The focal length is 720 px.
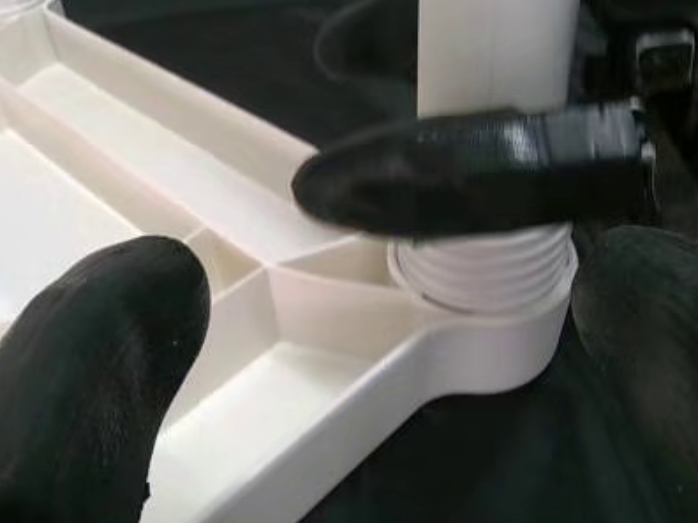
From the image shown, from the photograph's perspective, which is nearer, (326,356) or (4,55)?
(326,356)

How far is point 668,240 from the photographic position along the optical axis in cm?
8.6

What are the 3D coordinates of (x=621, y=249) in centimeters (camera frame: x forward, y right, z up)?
(9.0, 3.5, 0.2)

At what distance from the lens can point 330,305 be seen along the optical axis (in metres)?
0.21

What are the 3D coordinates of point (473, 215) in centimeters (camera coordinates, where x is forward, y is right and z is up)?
(16.2, 2.8, 1.1)

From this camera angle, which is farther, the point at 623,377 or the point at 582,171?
the point at 582,171

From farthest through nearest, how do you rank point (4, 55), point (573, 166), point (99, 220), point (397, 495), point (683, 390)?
point (4, 55) > point (99, 220) > point (397, 495) > point (573, 166) > point (683, 390)

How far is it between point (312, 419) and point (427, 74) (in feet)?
0.29

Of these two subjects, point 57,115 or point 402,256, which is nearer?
point 402,256

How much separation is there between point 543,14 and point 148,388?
0.402 ft

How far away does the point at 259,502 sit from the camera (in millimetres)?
171

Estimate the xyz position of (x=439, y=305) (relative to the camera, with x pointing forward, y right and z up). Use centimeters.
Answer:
(19.6, 2.5, -1.2)

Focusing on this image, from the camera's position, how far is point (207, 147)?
298mm

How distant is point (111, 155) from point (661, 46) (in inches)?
8.36

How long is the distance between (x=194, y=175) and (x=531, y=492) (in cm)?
17.9

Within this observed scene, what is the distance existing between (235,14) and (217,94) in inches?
3.60

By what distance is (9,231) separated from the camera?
0.28 m

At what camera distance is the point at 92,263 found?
0.08 m

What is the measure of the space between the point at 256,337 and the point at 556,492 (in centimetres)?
9.4

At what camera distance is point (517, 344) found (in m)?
0.20

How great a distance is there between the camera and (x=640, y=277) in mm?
85

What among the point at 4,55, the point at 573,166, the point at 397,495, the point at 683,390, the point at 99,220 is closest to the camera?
the point at 683,390

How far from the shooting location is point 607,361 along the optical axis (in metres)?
0.09
